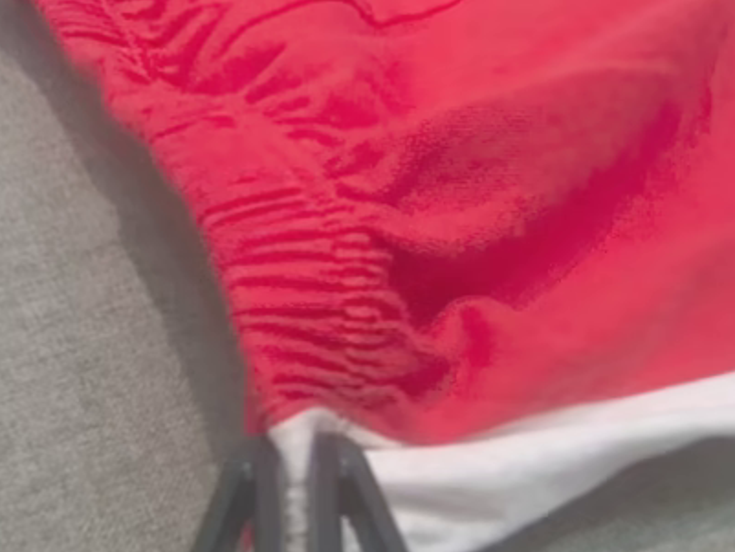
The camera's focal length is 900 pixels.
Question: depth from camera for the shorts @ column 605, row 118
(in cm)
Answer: Roughly 16.4 centimetres.

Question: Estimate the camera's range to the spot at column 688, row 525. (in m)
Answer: Around 0.141 metres.

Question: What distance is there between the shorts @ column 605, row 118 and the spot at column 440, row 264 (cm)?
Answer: Somewhere around 4.4 centimetres.

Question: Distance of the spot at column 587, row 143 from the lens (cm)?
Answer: The spot at column 587, row 143 sits about 16.2 centimetres away.

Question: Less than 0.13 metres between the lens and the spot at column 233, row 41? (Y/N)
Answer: N

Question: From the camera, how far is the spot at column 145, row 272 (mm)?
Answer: Depth: 161 millimetres.

